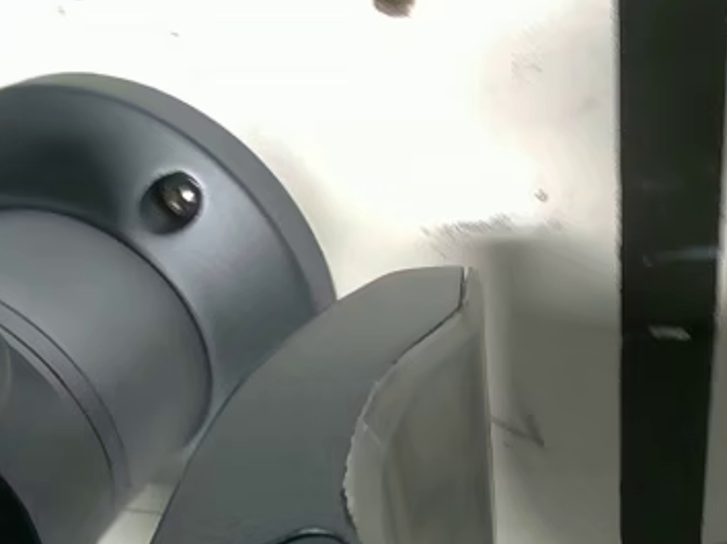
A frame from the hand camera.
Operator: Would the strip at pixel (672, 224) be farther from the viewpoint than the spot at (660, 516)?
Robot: no
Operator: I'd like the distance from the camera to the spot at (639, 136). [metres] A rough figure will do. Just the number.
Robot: 0.15
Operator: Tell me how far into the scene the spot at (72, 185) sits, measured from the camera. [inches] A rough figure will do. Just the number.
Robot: 7
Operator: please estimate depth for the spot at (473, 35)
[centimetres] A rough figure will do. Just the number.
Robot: 15
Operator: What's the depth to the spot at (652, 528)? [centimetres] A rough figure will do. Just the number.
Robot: 19
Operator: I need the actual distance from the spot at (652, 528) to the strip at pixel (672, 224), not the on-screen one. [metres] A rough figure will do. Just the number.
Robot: 0.08
